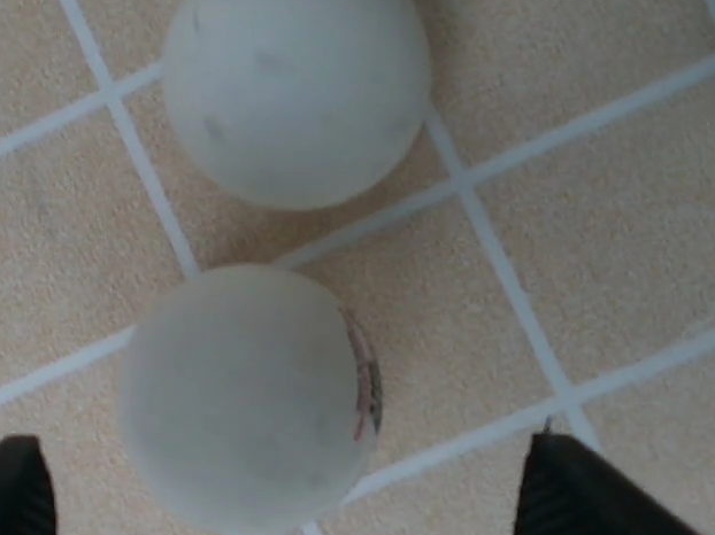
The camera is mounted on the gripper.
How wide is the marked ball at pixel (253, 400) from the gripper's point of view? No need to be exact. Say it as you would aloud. four centimetres
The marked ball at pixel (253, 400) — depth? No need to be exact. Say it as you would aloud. fourteen centimetres
